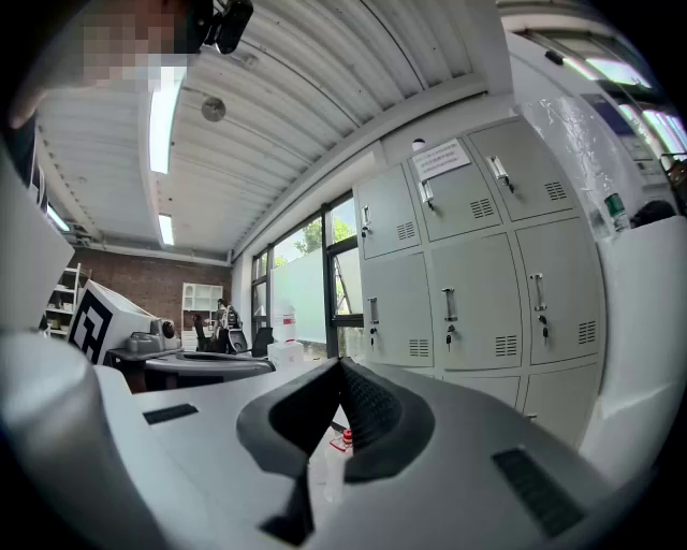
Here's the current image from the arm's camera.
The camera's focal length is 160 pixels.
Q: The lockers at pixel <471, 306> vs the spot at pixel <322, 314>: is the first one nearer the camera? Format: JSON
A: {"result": true}
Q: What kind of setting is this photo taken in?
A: An indoor office or workshop
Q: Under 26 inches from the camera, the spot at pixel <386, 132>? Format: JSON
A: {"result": false}
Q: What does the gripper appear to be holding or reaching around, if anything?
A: A clear bottle with a red cap
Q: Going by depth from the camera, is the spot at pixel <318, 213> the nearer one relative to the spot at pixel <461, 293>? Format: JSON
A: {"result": false}
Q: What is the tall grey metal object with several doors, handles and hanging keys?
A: It is a bank of metal lockers.
